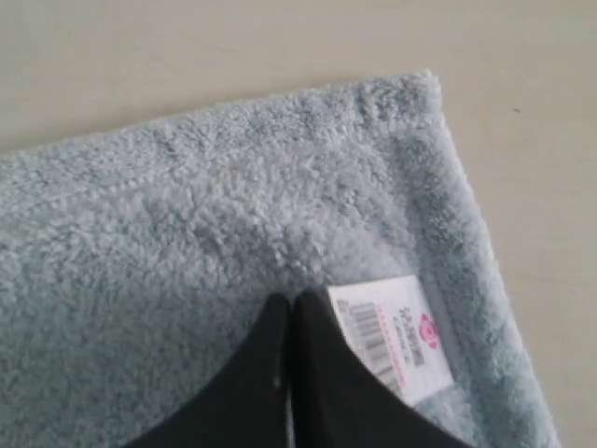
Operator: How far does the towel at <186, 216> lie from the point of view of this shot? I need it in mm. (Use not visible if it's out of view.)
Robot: 123
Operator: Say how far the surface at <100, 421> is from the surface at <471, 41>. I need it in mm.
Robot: 160
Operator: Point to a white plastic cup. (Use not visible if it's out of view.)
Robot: not visible
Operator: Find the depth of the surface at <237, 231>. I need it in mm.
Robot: 123
